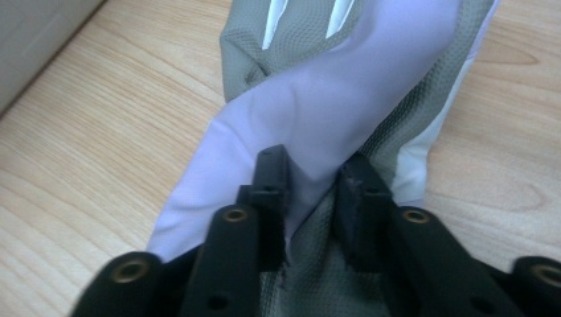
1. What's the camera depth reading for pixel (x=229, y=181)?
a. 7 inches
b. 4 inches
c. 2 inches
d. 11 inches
b
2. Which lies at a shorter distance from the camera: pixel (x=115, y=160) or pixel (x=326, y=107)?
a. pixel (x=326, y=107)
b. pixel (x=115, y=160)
a
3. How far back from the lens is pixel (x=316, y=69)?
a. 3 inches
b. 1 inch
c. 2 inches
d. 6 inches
a
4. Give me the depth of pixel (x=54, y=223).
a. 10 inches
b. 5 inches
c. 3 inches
b
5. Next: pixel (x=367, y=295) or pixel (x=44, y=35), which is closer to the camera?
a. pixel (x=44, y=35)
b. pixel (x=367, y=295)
b
